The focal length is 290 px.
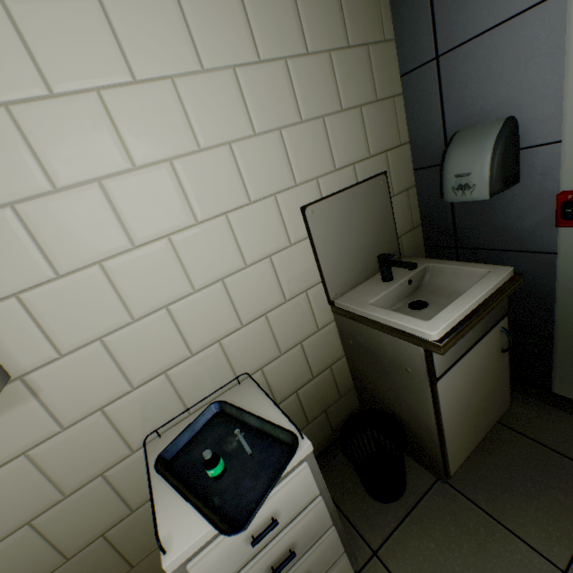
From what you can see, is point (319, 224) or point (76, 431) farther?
point (319, 224)

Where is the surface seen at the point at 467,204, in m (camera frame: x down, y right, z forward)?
(-0.44, 0.98, 1.55)

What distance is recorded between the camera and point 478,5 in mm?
1169

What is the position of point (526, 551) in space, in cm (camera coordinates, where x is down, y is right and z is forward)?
(109, 99, 118)

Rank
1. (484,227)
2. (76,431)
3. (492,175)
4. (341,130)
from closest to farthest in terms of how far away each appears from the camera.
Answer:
1. (76,431)
2. (492,175)
3. (341,130)
4. (484,227)

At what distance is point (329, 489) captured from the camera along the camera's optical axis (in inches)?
64.3

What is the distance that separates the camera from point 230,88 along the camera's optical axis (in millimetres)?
1124

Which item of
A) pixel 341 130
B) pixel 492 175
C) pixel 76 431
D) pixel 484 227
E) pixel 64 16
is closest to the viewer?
pixel 64 16

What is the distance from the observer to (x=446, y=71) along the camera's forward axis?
53.6 inches

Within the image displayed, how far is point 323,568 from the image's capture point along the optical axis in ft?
3.58

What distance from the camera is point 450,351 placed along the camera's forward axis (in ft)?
3.89

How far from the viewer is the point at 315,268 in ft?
4.88

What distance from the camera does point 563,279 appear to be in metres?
1.35

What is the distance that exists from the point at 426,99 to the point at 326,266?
3.30ft

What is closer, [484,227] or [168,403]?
[168,403]

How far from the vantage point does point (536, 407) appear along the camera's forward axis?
1.68m

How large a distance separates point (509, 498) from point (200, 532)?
56.4 inches

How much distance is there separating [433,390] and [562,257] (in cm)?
87

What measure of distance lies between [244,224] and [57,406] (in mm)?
968

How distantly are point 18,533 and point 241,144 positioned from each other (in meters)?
1.67

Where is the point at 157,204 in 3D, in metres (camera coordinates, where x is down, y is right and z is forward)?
(-0.30, -0.48, 1.07)

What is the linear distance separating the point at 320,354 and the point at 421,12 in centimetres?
174

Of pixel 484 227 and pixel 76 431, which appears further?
pixel 484 227
